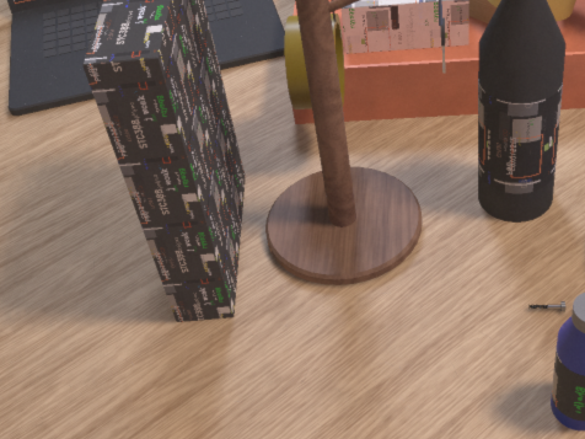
Taking depth into account, the box seen at [171, 121] and the bottle seen at [520, 86] are 30 cm apart.
Of the spot at pixel [371, 213] and the spot at pixel [143, 214], the one with the larger depth is the spot at pixel [371, 213].
The camera sees the bottle seen at [520, 86] at a depth of 76 cm.
Checking the spot at pixel [430, 107] against the box seen at [171, 121], the one with less depth is the box seen at [171, 121].
The straight-line distance between the spot at pixel [242, 126] and the spot at pixel [546, 57] is 41 cm.
